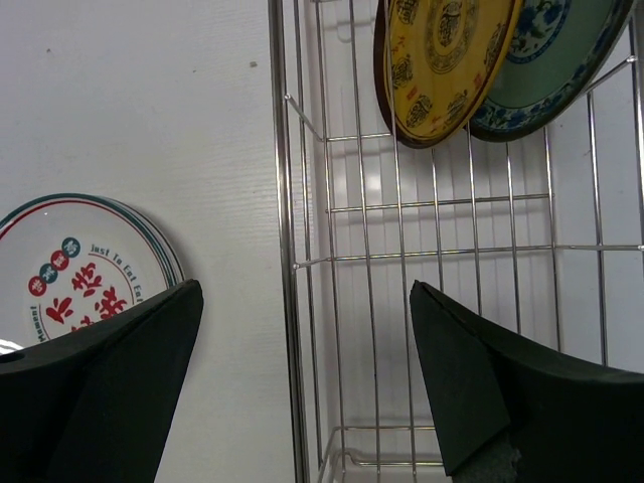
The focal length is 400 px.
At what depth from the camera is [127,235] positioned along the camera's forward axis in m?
0.333

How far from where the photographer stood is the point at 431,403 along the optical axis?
0.124 metres

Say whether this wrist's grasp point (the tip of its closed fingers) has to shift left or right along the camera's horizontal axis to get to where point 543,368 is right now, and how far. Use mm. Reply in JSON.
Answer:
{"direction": "right", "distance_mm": 46}

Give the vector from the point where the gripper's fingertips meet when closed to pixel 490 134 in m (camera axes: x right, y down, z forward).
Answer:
(0.114, -0.089, 0.101)

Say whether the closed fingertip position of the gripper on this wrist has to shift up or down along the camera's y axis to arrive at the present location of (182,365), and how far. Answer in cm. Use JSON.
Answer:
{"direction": "down", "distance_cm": 2.3}

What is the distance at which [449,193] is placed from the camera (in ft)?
1.033

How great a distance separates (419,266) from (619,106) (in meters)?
0.199

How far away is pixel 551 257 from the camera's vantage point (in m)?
0.303

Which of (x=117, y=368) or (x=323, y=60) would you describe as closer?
(x=117, y=368)

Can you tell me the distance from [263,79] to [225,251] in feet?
0.509

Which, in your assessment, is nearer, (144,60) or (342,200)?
(342,200)

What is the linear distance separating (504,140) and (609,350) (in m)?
0.199

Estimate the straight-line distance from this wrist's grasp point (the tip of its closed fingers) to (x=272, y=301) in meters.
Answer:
0.203

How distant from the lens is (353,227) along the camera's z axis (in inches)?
13.02

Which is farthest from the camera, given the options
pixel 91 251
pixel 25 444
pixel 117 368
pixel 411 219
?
pixel 91 251

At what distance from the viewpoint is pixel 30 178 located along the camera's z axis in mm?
382

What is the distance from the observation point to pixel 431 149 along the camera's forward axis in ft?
1.037

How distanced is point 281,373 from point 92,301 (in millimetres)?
180

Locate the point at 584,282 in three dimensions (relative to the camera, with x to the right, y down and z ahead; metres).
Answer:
(0.202, 0.027, 0.300)

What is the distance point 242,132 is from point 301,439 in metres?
0.257

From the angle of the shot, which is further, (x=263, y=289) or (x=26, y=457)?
(x=263, y=289)

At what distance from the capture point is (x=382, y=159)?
32.2cm

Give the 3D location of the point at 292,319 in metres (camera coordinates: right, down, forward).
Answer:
(-0.015, 0.037, 0.203)

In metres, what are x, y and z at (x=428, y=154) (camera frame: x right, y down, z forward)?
(0.085, -0.075, 0.316)

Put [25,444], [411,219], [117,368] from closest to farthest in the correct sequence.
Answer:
[25,444], [117,368], [411,219]

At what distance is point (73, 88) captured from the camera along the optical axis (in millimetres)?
374

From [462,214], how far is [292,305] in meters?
0.177
